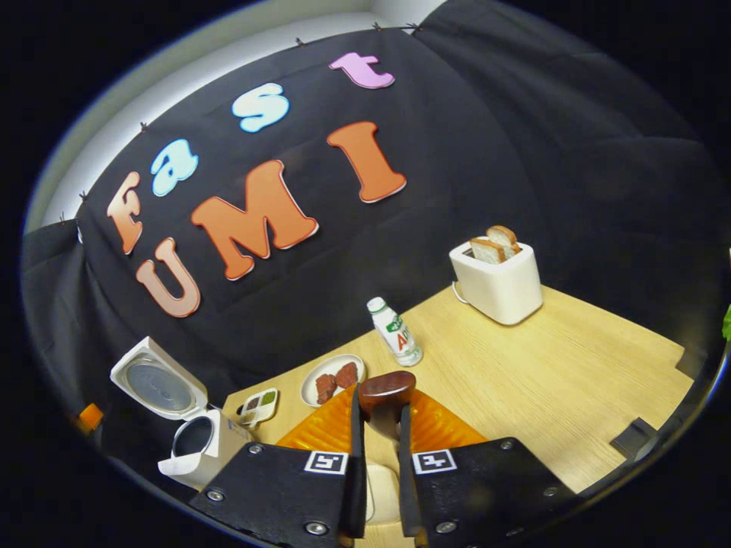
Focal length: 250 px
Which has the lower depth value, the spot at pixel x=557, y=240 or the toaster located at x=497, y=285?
the toaster located at x=497, y=285
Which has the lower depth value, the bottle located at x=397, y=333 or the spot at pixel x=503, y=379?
the spot at pixel x=503, y=379
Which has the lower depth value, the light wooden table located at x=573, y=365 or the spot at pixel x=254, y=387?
the light wooden table located at x=573, y=365
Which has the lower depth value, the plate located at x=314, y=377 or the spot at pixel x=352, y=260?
the plate located at x=314, y=377
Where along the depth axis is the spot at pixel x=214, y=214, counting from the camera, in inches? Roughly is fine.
27in
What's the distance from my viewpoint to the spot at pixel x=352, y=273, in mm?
816mm
